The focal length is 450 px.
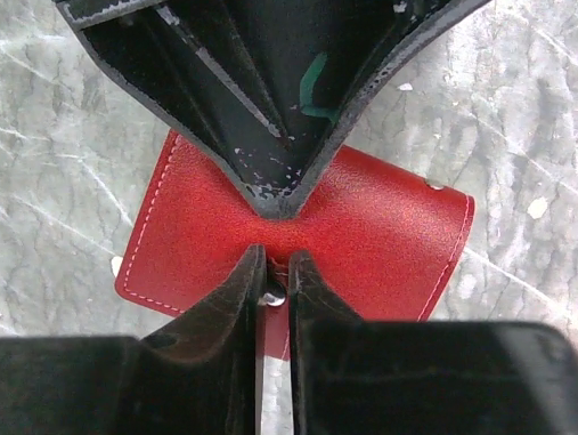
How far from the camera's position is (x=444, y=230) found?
0.504ft

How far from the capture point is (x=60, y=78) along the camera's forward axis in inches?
6.15

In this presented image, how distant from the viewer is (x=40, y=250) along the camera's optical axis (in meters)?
0.17

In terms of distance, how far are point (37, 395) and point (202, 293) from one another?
129 mm

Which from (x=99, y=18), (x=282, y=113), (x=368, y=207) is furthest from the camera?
(x=368, y=207)

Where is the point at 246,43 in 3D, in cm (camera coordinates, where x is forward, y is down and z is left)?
(9.3, -3.6, 0.9)

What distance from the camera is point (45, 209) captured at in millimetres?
169

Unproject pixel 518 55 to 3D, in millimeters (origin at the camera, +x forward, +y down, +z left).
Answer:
(152, -57, -80)

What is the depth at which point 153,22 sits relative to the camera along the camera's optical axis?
0.10 metres

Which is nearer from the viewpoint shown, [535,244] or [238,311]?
[238,311]

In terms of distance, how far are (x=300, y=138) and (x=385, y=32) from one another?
3.7cm

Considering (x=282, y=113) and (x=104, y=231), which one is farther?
(x=104, y=231)

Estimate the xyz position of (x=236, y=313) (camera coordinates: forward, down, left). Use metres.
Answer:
(0.091, 0.019, 0.011)

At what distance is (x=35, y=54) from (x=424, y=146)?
0.462 ft

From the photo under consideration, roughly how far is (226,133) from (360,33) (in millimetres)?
48

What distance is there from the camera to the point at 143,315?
17.9 centimetres

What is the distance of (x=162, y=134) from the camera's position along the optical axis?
0.16m

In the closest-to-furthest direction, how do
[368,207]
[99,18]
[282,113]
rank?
1. [99,18]
2. [282,113]
3. [368,207]

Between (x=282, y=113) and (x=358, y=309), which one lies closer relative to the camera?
(x=282, y=113)

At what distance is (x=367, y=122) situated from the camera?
159 mm

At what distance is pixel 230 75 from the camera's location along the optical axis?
0.10m

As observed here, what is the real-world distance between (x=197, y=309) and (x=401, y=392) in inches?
2.61

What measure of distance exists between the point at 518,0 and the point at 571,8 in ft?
0.06
